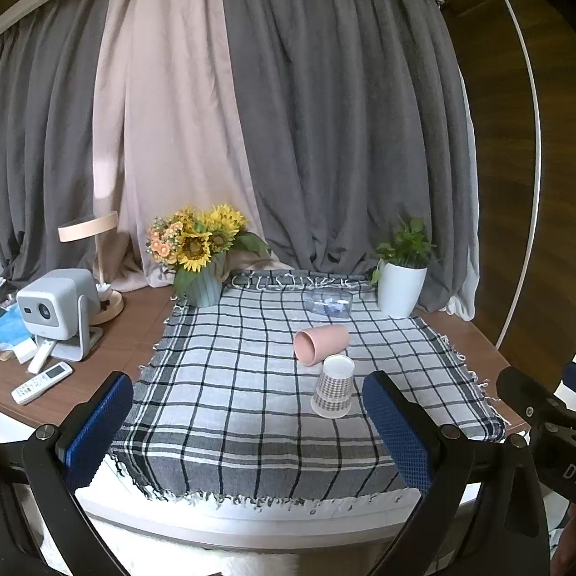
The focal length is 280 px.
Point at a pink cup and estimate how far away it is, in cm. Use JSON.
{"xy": [315, 345], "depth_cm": 50.8}
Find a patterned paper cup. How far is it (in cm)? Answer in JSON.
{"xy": [332, 394], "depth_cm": 40.1}
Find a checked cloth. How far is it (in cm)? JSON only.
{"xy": [221, 419], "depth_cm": 42.3}
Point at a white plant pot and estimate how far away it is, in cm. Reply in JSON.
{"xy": [400, 285], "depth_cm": 64.2}
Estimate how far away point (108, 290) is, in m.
0.776
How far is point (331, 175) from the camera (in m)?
0.725
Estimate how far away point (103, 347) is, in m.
0.602
